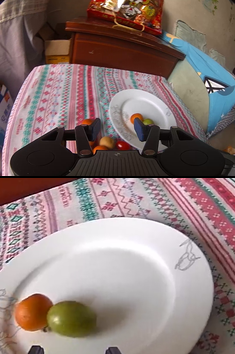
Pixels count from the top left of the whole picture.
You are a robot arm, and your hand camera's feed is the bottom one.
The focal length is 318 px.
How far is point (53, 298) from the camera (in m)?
0.28
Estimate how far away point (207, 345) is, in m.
0.20
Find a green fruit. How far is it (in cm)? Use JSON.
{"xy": [72, 318], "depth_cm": 22.3}
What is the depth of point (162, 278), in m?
0.25
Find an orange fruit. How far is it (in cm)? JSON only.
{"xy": [34, 318], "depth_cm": 24.3}
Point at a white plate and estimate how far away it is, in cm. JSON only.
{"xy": [144, 266], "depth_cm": 26.8}
